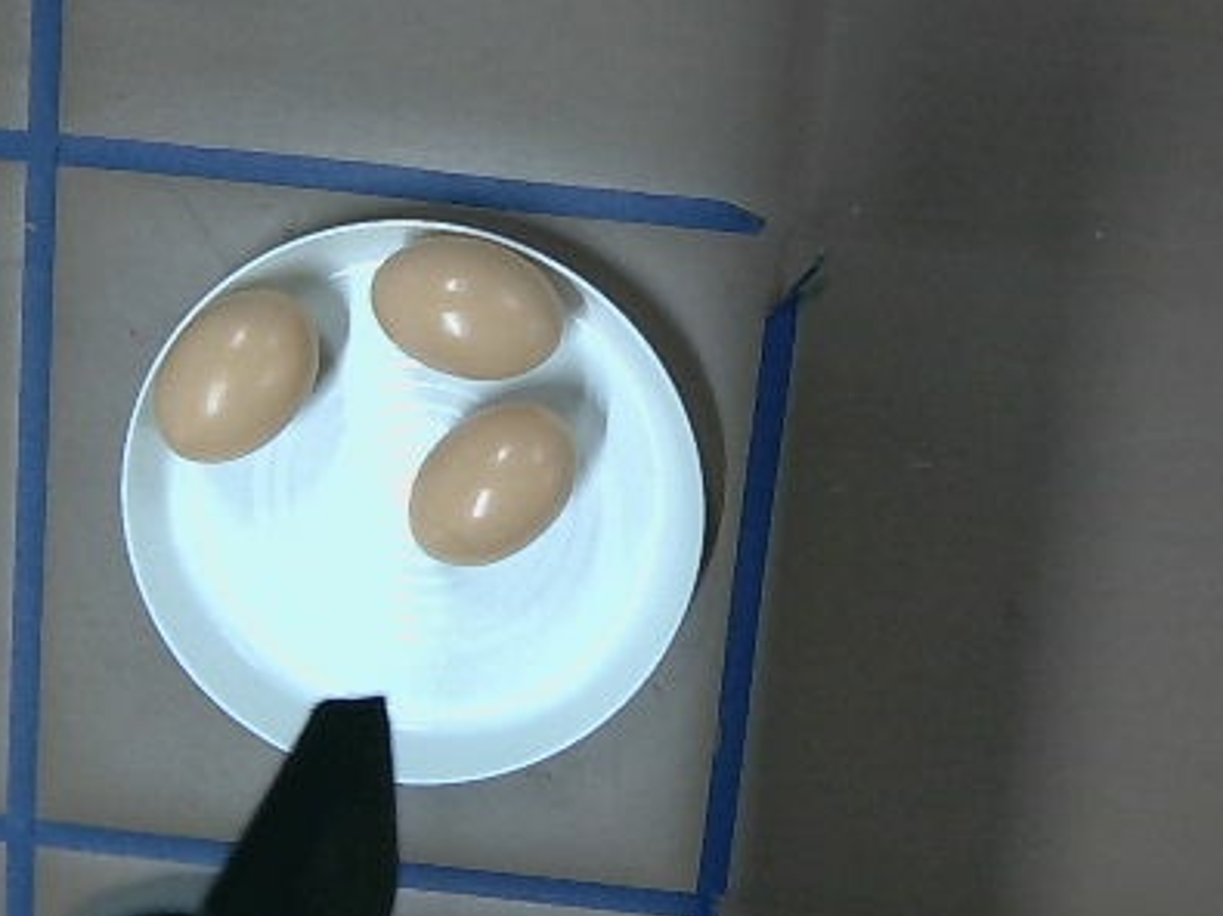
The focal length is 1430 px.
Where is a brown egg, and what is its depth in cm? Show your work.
Location: (236, 375)
Opposite edges: (168, 444), (302, 310)
Size in pixels = √((302 − 168)² + (444 − 310)²) = 190 px
Physical size ≈ 5.5 cm
Depth = focal length × physical size / size in pixels = 1430 × 5.5 / 190 = 41.4 cm
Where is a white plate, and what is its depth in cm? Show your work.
Location: (286, 580)
Opposite edges: (131, 418), (694, 577)
Size in pixels = √((694 − 131)² + (577 − 418)²) = 585 px
Physical size ≈ 18.3 cm
Depth = focal length × physical size / size in pixels = 1430 × 18.3 / 585 = 44.7 cm
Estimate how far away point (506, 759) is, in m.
0.465
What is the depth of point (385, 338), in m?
0.451
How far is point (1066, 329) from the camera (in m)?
0.447
